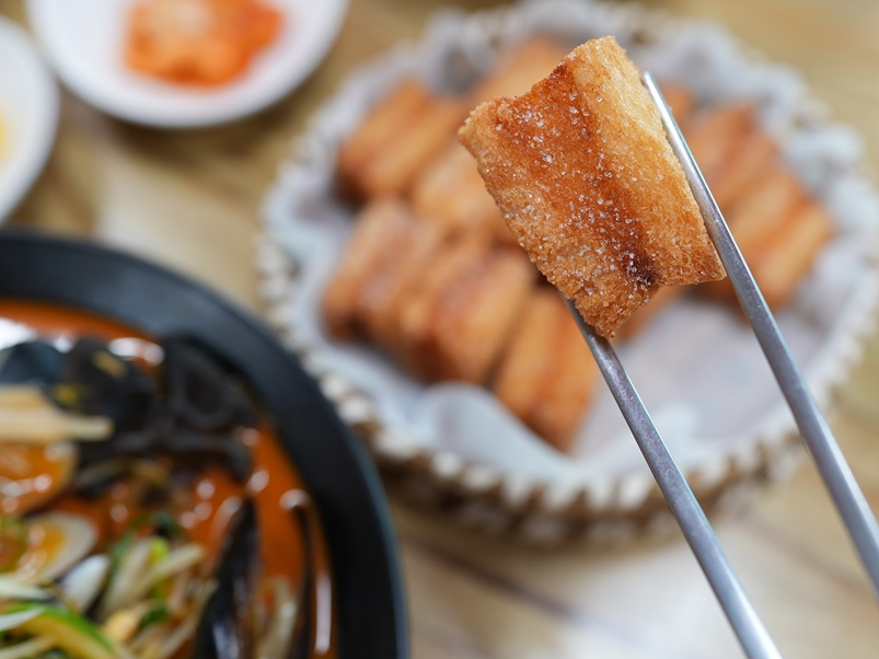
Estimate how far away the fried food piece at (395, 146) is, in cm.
33.3
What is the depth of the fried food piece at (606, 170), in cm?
16.3
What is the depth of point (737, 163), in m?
0.319
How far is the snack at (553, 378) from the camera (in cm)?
28.1
